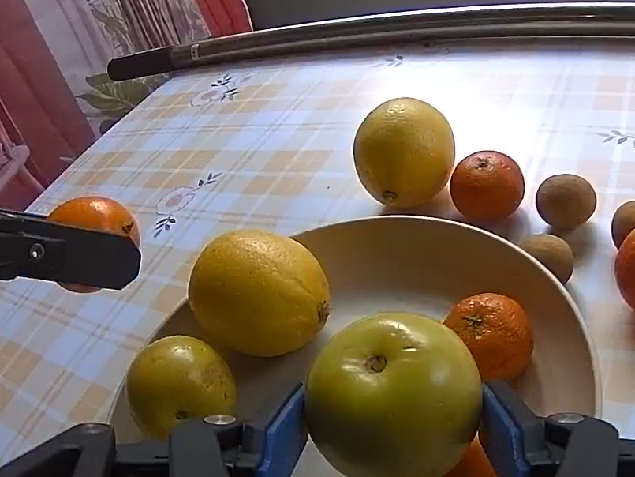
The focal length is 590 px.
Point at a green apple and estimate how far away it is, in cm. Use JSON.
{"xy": [386, 390], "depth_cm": 12.1}
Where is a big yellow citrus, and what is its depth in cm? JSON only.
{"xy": [404, 153], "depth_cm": 28.9}
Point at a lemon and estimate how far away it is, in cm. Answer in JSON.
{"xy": [260, 291], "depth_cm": 23.0}
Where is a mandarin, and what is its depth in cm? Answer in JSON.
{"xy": [493, 335], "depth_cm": 20.6}
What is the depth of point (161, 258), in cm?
35.3
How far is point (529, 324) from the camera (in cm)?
21.4
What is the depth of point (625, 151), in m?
0.312
